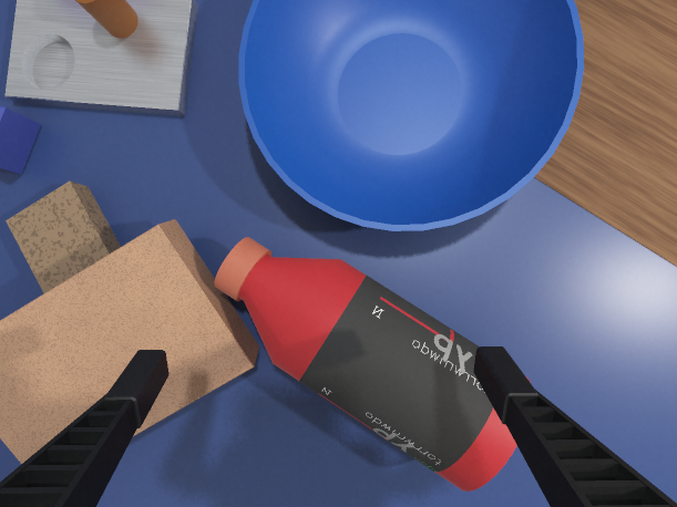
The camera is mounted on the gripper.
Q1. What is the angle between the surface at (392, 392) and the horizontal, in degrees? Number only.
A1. 10

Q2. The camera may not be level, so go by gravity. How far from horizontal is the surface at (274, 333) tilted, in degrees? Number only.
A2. 43

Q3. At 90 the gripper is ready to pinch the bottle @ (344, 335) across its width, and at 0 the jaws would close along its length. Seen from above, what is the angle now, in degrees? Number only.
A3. 33

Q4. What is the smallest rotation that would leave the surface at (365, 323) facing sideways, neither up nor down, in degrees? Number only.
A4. 65

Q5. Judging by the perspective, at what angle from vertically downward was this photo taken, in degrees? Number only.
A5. 4

